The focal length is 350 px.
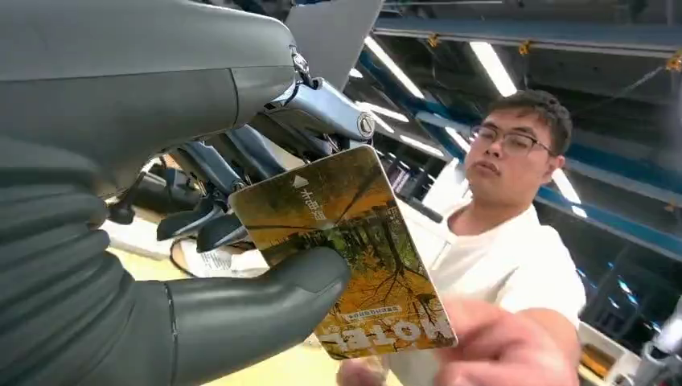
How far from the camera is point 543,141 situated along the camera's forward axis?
64.5 centimetres
